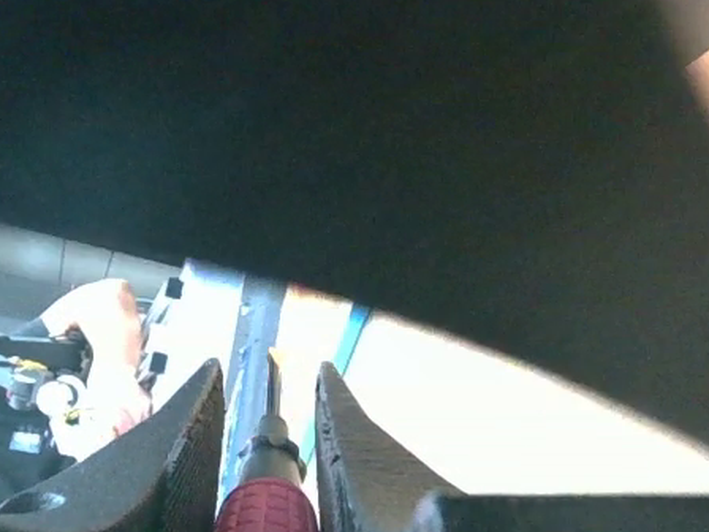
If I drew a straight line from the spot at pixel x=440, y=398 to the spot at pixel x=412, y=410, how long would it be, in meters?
~0.022 metres
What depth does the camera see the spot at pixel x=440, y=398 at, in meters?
~0.246 metres
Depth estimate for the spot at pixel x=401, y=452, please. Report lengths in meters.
~0.091 metres
